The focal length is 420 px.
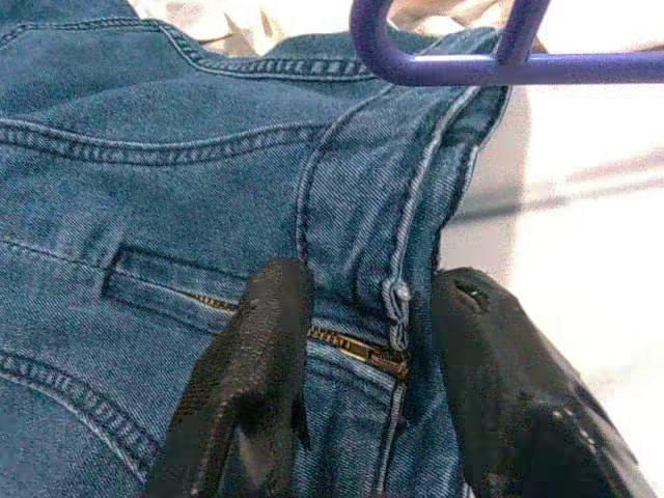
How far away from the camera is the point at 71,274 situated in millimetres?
141

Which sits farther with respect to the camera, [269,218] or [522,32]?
[269,218]

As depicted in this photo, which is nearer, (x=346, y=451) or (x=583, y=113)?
(x=346, y=451)

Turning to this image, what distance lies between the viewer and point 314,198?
11.7cm

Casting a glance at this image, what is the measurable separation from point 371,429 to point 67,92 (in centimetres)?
17.2

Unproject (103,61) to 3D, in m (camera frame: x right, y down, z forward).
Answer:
(-0.103, -0.085, 0.180)

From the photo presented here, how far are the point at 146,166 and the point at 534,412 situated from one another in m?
0.133

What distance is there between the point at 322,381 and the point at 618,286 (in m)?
0.102

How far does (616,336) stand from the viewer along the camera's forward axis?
0.130m

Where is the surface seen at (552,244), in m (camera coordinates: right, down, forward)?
(0.077, -0.004, 0.151)

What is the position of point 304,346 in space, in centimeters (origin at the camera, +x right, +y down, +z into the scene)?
(-0.6, 1.7, 7.9)

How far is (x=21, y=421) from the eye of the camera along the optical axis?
128 millimetres

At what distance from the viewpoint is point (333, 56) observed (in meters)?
0.158

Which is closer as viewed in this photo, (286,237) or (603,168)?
(286,237)

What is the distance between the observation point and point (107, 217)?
0.141 meters

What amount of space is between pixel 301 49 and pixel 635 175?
135 millimetres

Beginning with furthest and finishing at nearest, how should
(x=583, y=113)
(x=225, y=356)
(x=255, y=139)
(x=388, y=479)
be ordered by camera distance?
(x=583, y=113)
(x=255, y=139)
(x=388, y=479)
(x=225, y=356)

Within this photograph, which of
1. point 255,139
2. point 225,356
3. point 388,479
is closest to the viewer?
point 225,356

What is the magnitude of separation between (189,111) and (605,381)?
158 mm

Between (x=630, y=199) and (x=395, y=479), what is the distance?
0.125 meters

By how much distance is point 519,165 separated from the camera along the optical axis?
16.9 centimetres

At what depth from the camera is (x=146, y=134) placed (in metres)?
0.142

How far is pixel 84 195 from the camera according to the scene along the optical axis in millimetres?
145
